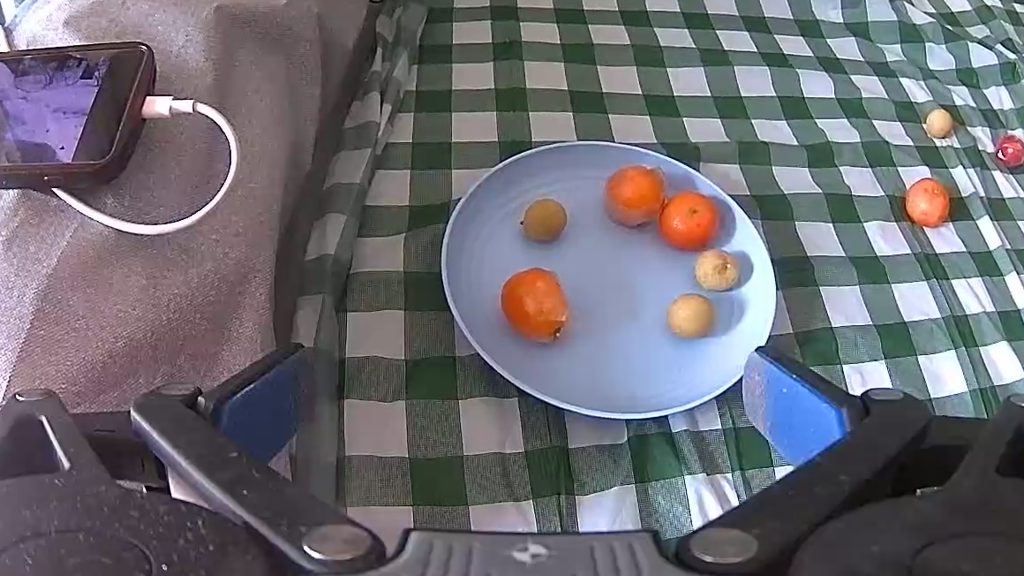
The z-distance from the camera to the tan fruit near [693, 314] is 351 mm.
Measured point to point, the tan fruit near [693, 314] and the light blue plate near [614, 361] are 51 mm apart.
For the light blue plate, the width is 193 mm.
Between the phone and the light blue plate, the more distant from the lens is the light blue plate.
